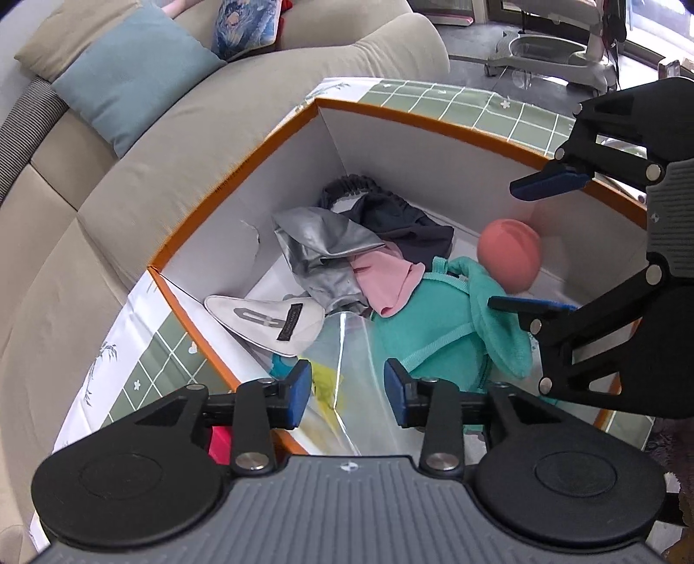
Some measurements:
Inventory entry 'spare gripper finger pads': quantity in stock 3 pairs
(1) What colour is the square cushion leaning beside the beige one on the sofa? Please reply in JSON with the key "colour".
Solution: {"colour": "light blue"}
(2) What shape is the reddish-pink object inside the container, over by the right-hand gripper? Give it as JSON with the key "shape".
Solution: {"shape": "rounded"}
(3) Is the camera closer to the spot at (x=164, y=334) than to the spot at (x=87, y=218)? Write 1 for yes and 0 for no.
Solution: 1
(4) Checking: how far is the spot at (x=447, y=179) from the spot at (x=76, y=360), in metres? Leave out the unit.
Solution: 0.573
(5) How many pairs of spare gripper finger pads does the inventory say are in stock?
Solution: The inventory lists 3 pairs of spare gripper finger pads in stock.
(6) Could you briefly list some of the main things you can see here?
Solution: Sofa, cushions, open container, fabric items, robot grippers
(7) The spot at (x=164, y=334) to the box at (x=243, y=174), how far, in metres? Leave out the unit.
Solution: 0.212
